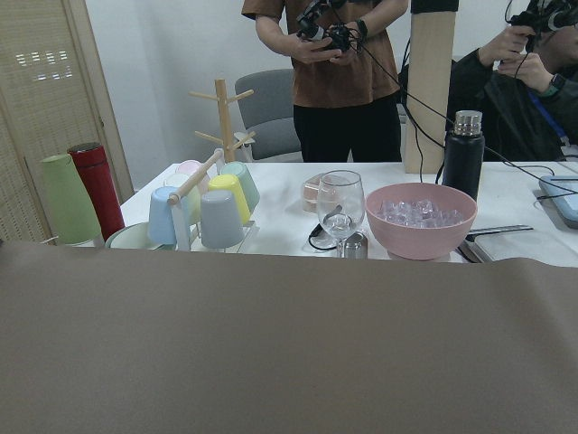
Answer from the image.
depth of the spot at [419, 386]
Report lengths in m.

around 0.403 meters

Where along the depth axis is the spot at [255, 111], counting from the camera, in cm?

around 225.2 centimeters

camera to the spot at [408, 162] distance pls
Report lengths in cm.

around 114.8 centimeters

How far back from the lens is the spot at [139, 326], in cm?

around 50.8 centimeters

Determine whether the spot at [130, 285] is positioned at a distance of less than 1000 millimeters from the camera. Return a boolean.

true

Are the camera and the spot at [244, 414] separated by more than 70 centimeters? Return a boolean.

false

